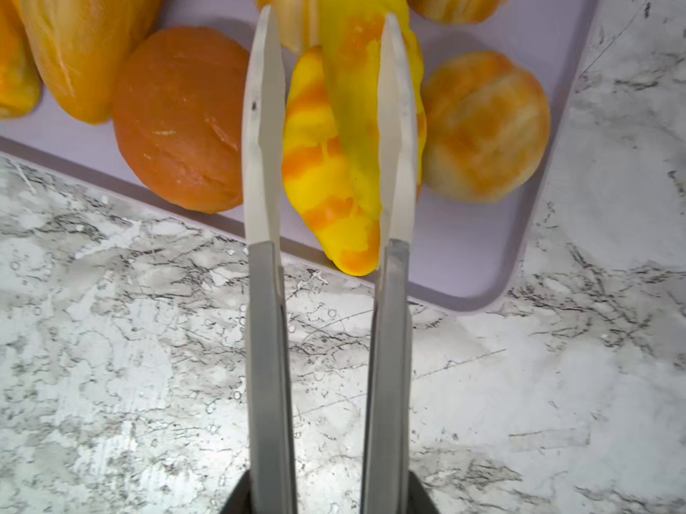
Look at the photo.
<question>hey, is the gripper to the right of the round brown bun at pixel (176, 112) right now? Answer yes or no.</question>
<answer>Yes</answer>
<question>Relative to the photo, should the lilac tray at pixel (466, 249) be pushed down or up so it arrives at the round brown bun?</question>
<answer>up</answer>
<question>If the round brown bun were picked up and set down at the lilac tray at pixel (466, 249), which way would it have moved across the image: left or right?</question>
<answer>right</answer>
